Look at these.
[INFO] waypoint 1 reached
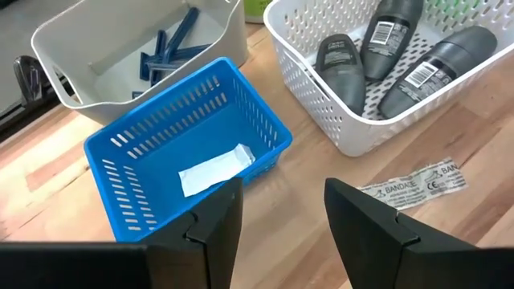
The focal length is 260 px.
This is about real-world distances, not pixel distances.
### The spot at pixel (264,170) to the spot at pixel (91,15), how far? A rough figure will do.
26 cm.

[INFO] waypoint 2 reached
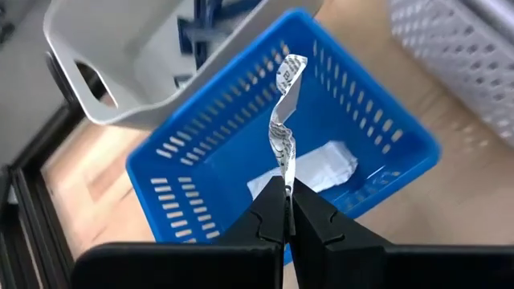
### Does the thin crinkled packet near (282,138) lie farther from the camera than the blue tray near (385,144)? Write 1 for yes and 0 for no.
0

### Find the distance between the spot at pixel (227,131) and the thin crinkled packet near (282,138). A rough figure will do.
11 cm.

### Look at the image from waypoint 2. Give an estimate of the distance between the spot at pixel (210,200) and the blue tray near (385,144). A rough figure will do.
13 cm.

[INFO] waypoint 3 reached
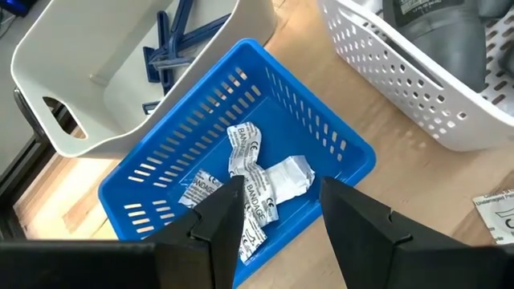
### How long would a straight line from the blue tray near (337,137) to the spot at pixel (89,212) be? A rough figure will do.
25 cm.

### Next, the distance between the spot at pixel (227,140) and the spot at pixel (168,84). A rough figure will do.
8 cm.

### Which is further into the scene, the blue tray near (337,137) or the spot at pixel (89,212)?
The spot at pixel (89,212).

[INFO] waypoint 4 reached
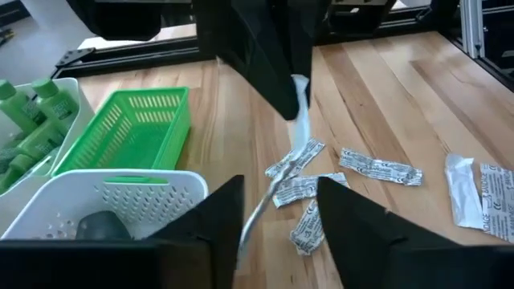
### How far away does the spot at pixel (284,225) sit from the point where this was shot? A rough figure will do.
26 cm.

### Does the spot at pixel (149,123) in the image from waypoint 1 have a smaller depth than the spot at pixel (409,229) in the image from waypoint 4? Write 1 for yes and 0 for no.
0

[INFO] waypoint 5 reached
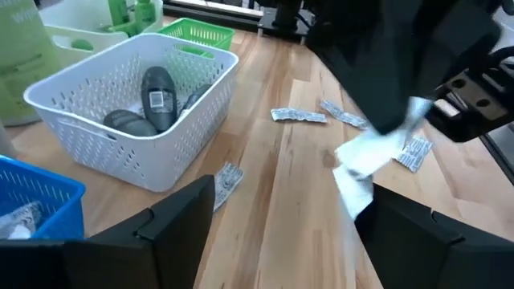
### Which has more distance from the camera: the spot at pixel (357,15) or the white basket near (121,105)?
The white basket near (121,105).

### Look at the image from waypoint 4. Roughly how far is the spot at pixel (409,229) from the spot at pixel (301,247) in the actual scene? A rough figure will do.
20 cm.

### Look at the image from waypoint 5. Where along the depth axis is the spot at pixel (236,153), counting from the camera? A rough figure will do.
33 cm.

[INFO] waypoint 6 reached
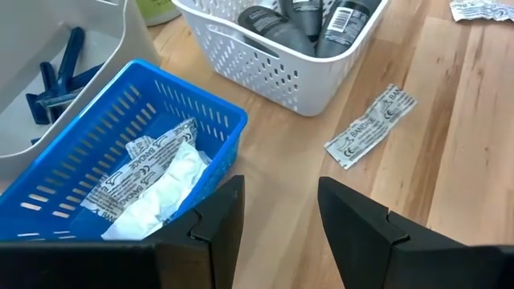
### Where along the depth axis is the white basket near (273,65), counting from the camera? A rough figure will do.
19 cm.

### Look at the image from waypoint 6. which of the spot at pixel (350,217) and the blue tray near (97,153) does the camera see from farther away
The blue tray near (97,153).

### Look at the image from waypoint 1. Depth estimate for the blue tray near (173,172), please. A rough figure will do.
27 cm.

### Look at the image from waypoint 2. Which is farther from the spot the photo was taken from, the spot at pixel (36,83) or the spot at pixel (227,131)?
The spot at pixel (36,83).

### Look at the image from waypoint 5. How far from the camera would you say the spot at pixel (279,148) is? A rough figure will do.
35 cm.

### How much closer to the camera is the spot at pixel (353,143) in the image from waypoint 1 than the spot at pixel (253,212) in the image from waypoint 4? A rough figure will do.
6 cm.

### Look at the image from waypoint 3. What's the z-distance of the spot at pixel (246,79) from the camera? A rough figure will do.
19 cm.

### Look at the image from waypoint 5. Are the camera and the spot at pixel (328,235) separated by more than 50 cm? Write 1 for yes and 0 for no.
0

